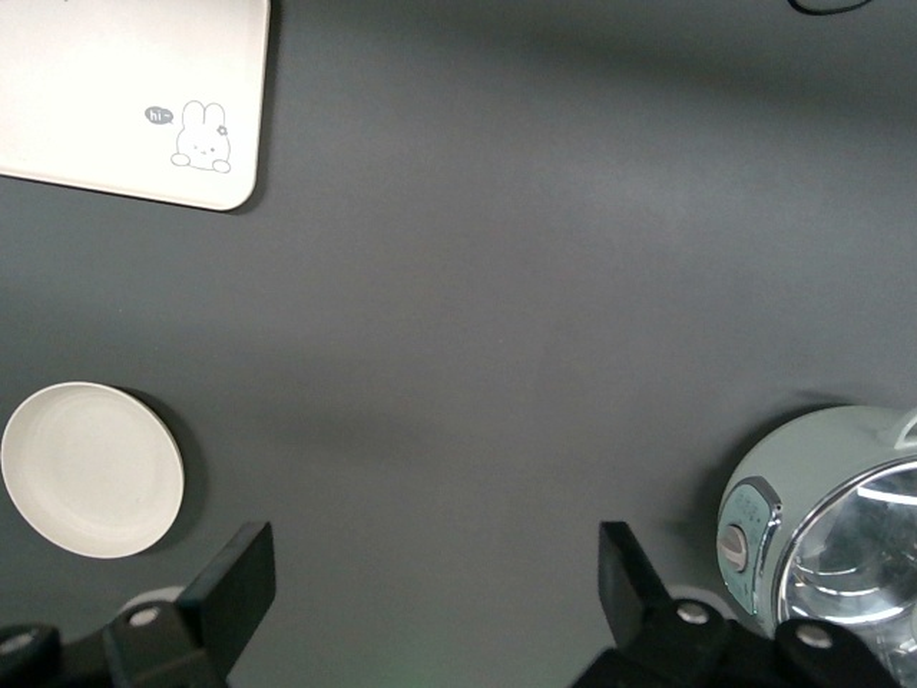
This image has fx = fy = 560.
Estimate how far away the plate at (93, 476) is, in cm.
58.6
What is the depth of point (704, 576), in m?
0.59
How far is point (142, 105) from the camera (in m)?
0.52
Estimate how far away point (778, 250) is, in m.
0.52
